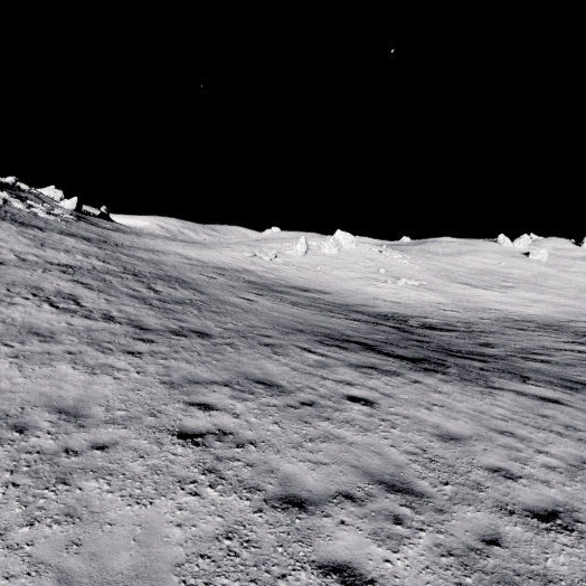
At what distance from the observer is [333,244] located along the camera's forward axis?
154 feet

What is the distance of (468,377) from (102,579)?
11.5 metres

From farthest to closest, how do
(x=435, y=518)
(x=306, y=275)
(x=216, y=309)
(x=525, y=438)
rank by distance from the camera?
(x=306, y=275)
(x=216, y=309)
(x=525, y=438)
(x=435, y=518)

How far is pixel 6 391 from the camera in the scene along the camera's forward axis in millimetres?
6595

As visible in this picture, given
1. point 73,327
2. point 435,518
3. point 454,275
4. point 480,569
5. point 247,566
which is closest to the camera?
point 247,566

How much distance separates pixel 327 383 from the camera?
937 cm

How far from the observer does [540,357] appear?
1678 centimetres

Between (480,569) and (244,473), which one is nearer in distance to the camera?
(480,569)

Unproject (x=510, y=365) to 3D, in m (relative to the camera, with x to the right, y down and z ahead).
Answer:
(9.06, 3.04, 14.61)

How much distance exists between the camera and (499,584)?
4042mm

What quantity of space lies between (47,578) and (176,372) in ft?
17.1

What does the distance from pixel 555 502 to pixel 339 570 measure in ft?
13.9

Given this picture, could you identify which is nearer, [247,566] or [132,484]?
[247,566]

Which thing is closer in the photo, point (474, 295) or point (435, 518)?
point (435, 518)

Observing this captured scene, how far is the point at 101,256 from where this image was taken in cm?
2368

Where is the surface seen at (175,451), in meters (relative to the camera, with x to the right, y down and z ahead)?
(-1.88, 2.54, 5.63)

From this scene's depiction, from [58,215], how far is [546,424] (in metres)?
46.2

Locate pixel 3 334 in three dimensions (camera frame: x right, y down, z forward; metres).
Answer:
(-7.28, 1.09, 9.10)

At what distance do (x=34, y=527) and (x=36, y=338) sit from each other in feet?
21.7

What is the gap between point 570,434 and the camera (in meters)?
8.46

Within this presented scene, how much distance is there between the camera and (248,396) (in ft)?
25.9

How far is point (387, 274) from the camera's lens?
41411 millimetres

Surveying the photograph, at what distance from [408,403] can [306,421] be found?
3144 mm
